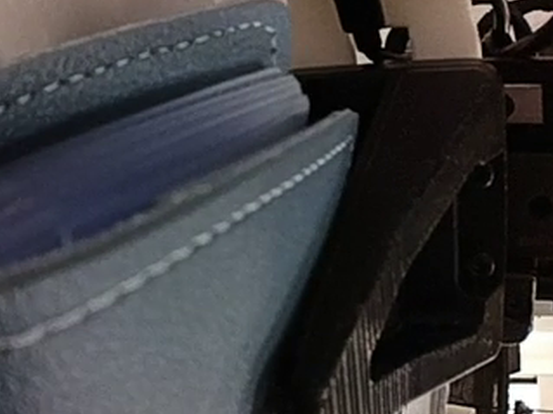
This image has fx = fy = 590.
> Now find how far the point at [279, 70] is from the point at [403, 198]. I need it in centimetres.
Looks like 2.8 centimetres.
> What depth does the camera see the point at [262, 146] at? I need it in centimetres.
Roughly 7.3 centimetres from the viewpoint.
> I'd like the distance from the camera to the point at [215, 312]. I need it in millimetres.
Roughly 60 millimetres.
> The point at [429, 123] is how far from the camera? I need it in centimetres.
Somewhere near 10.0 centimetres.
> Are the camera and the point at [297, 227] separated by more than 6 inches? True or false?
False
